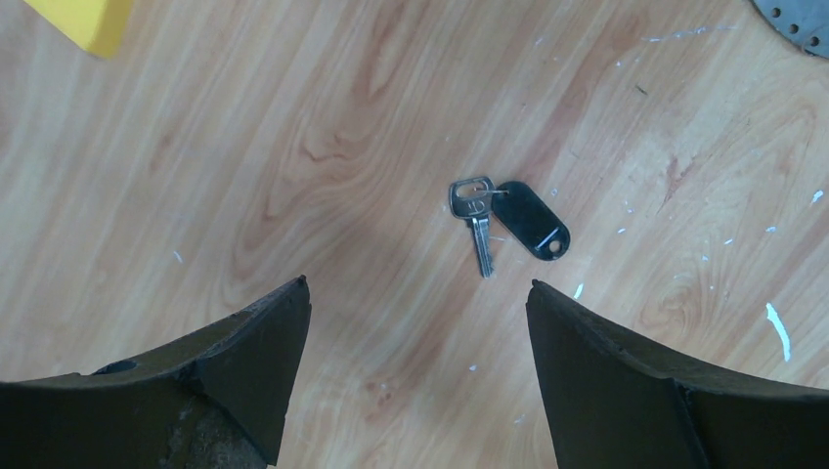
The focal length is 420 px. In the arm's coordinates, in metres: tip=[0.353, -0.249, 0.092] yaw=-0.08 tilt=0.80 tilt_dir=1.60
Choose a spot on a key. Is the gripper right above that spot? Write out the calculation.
Key: pixel (470, 191)
Spot straight below the gripper: (434, 258)
Gap right in the picture: about 0.019 m
Gap up in the picture: about 0.036 m
Picture right, in the arm's axes = (cos(yaw), sin(yaw)) = (cos(-0.08), sin(-0.08)) = (0.997, -0.080)
Picture up, in the arm's axes = (-sin(yaw), cos(yaw)) = (0.080, 0.997)
Move = gap right * picture right + gap up * picture up = 0.019 * (0.997, -0.080) + 0.036 * (0.080, 0.997) = (0.022, 0.034) m
Target = tip + move = (0.353, -0.249) + (0.022, 0.034) = (0.375, -0.215) m
Distance to move = sqrt(0.022^2 + 0.034^2) = 0.040 m
Lined up (within 0.02 m)? 0.040 >= 0.02, so no
